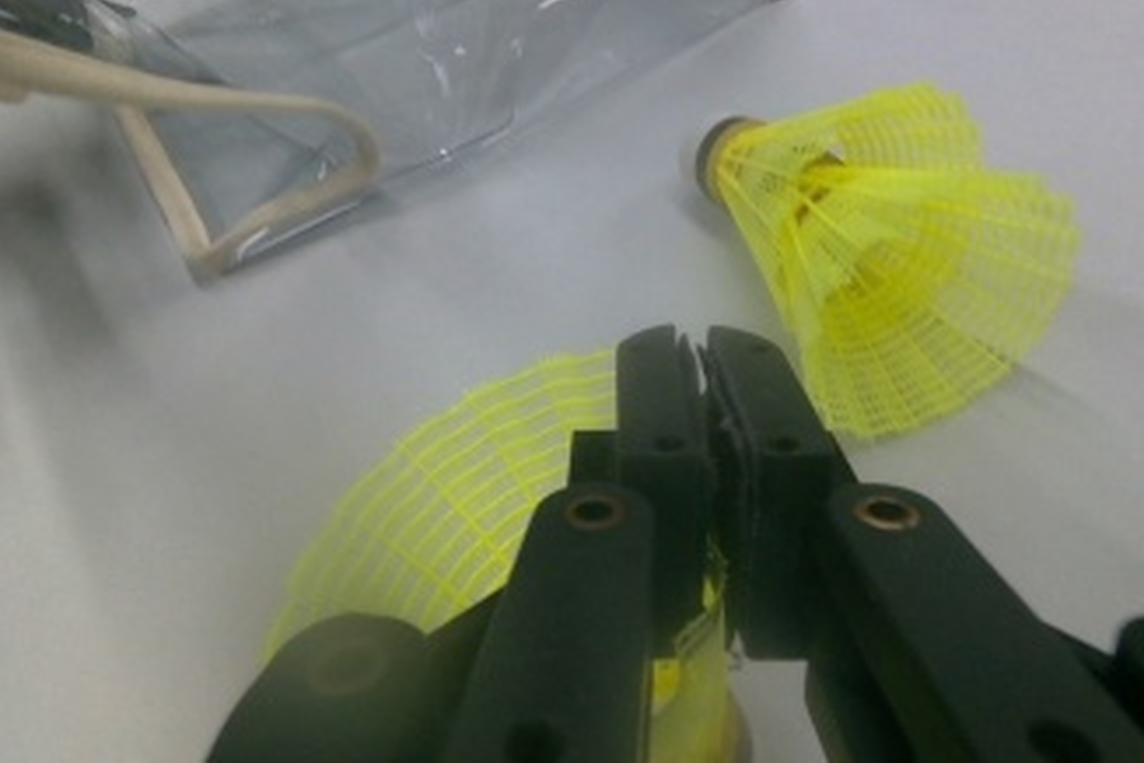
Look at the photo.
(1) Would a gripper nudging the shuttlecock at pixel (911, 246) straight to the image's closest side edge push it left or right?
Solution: right
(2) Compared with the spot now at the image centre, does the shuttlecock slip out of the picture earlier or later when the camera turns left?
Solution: earlier
